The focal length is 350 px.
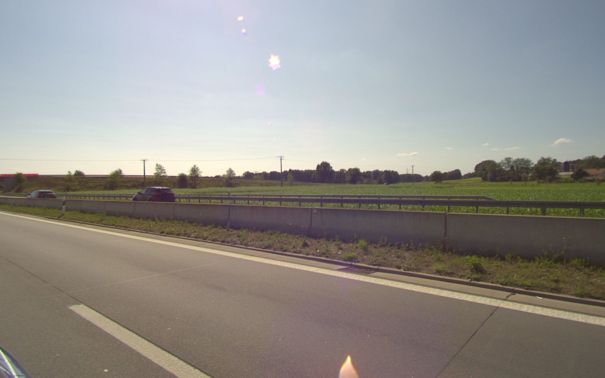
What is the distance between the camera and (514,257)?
645 centimetres

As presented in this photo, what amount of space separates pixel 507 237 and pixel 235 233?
22.9 feet

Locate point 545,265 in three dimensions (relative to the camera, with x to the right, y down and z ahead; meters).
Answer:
(3.95, 1.21, 5.96)

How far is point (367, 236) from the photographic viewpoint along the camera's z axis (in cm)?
838

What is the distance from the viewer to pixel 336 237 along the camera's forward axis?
885 cm

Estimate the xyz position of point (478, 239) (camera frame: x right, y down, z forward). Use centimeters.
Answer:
(339, 95, 701)

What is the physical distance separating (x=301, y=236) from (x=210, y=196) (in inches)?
1005

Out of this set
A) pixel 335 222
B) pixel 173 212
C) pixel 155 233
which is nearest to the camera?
pixel 335 222

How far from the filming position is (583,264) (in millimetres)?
5744

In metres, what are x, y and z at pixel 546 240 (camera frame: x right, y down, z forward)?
(4.22, 0.87, 6.32)

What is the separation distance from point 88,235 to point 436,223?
36.2 feet

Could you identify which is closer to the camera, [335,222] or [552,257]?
[552,257]

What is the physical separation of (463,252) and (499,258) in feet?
2.01

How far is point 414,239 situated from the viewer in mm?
7714

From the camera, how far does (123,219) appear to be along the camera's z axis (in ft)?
52.9

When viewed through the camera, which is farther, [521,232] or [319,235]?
[319,235]

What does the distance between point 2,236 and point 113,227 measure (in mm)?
3615

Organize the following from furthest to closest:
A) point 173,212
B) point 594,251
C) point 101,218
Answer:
point 101,218 → point 173,212 → point 594,251

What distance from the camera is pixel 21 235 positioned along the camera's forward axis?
1200 cm

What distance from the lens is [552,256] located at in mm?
6115

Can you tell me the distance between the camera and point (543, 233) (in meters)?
6.38

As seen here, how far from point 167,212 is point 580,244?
13043 millimetres
